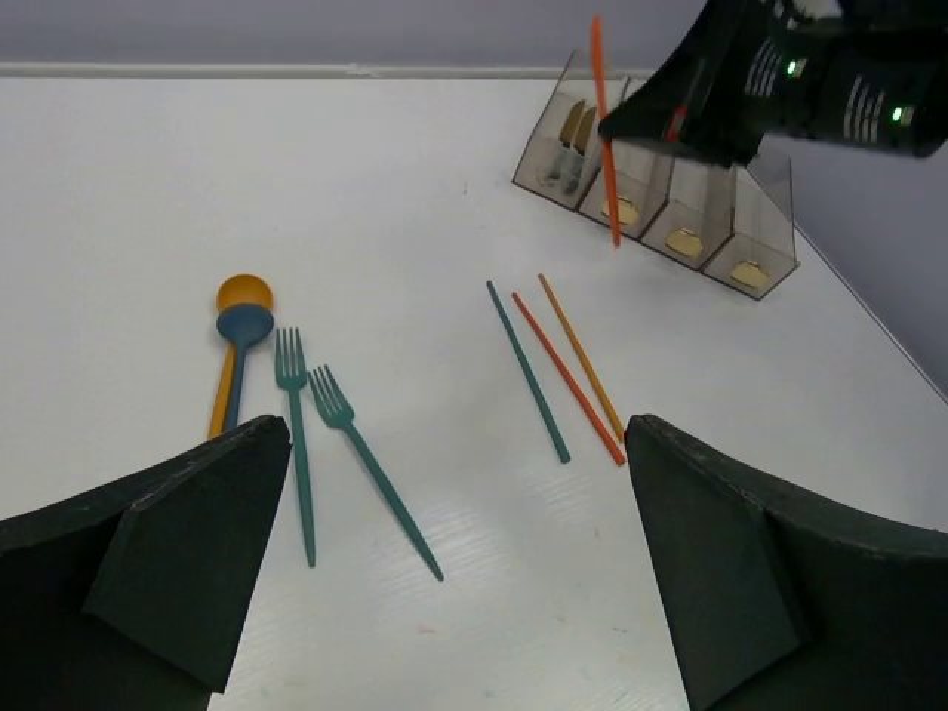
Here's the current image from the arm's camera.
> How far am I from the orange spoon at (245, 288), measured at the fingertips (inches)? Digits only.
14.3
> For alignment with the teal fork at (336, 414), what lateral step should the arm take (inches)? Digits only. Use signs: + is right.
-3.9
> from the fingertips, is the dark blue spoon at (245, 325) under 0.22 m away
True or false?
false
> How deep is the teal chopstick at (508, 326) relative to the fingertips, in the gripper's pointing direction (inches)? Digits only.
10.9
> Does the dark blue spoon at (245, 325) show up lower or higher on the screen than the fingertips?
higher
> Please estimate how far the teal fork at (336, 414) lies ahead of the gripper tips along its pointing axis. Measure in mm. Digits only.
163
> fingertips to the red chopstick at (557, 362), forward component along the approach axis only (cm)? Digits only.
24.9
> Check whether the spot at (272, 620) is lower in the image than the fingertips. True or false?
true
